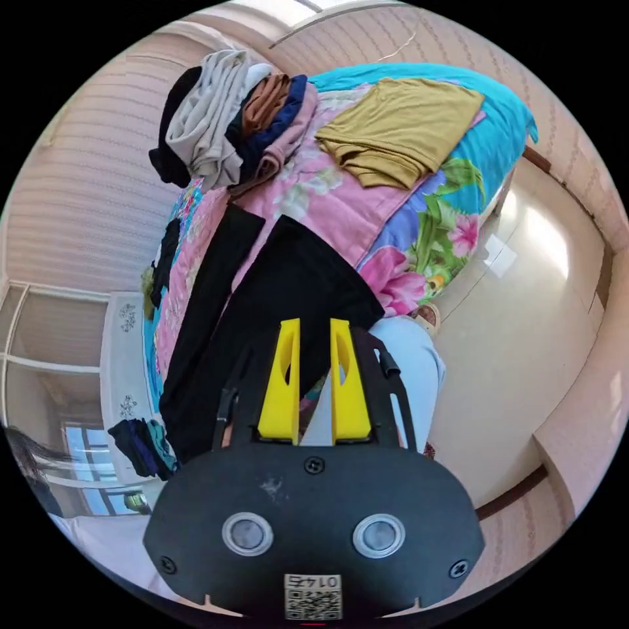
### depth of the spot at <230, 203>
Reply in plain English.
The distance between the lens and the spot at <230, 203> is 50.1 centimetres.

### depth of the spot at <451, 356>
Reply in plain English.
The distance between the lens and the spot at <451, 356> is 65.5 centimetres.

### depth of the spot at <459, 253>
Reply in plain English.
The distance between the lens and the spot at <459, 253> is 23.1 centimetres.

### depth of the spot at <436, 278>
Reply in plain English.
The distance between the lens and the spot at <436, 278> is 26.1 centimetres.

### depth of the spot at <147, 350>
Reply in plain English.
The distance between the lens and the spot at <147, 350> is 132.9 centimetres.

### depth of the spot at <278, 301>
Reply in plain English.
The distance between the lens and the spot at <278, 301> is 30.4 centimetres.

